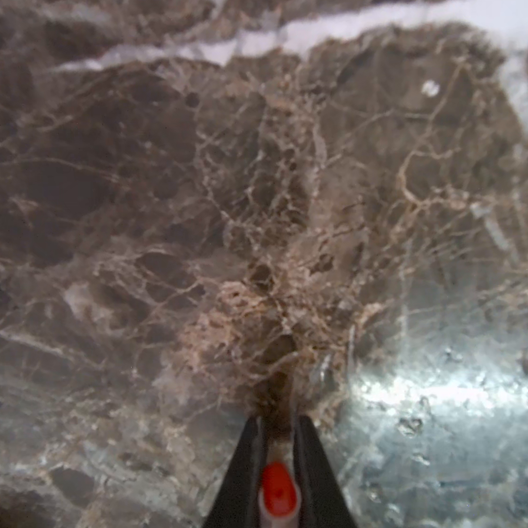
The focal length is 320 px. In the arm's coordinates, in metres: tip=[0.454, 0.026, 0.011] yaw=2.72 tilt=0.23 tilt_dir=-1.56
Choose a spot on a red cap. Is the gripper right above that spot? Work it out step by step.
Red cap: at (278, 488)
Where the gripper would land: (274, 436)
Gap right in the image ≈ 0.003 m
Gap up in the image ≈ 0.001 m
Image right, in the arm's axes = (cos(yaw), sin(yaw)) = (cos(2.72), sin(2.72)) = (-0.912, 0.409)
Image up, in the arm's axes = (-sin(yaw), cos(yaw)) = (-0.409, -0.912)
Move = gap right × image right + gap up × image up = 0.003 × (-0.912, 0.409) + 0.001 × (-0.409, -0.912) = (-0.003, 0.000) m
Target = tip + move = (0.454, 0.026) + (-0.003, 0.000) = (0.451, 0.026) m
Length of the move = √((-0.003)² + 0.000²) = 0.003 m
Lined up (within 0.02 m)? 0.003 < 0.02, so yes
